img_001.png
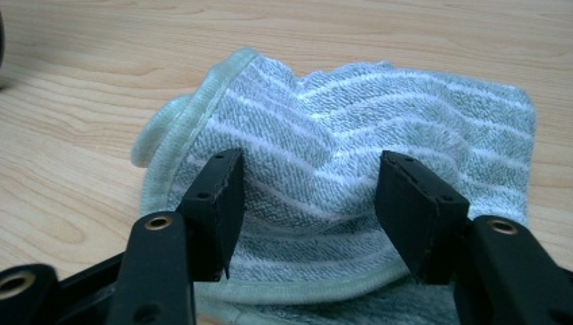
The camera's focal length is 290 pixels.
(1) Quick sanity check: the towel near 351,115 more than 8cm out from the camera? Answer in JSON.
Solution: {"value": true}
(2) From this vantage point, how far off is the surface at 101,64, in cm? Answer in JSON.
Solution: {"value_cm": 23.4}
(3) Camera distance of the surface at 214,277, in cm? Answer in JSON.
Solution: {"value_cm": 7.0}
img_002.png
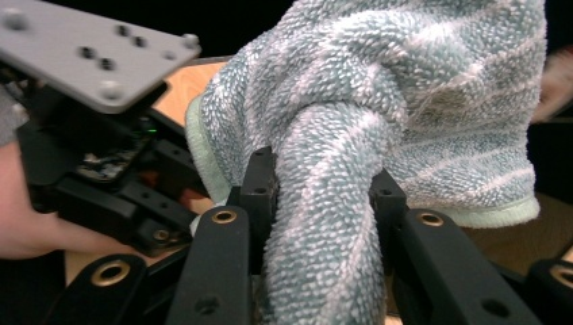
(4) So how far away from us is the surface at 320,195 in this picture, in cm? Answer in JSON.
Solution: {"value_cm": 7.4}
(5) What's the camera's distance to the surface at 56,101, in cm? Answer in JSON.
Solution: {"value_cm": 14.1}
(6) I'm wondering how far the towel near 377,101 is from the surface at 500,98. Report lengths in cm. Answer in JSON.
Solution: {"value_cm": 4.7}
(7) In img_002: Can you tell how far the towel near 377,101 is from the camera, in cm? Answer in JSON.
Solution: {"value_cm": 8.5}
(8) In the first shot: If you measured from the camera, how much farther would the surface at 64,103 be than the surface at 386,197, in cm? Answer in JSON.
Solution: {"value_cm": 11.7}
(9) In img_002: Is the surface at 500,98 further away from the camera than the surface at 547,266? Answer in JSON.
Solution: {"value": true}
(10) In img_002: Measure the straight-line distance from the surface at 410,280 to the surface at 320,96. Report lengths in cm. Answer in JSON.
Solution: {"value_cm": 5.3}
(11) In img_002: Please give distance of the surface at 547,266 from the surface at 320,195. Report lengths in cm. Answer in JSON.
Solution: {"value_cm": 4.9}
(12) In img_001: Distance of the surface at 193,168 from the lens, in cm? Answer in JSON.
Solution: {"value_cm": 8.9}
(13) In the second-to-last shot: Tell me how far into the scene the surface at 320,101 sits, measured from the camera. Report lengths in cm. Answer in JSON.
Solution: {"value_cm": 13.3}
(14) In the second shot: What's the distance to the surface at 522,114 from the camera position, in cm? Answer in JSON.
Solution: {"value_cm": 10.4}
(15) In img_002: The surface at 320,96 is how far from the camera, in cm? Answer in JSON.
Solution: {"value_cm": 8.6}
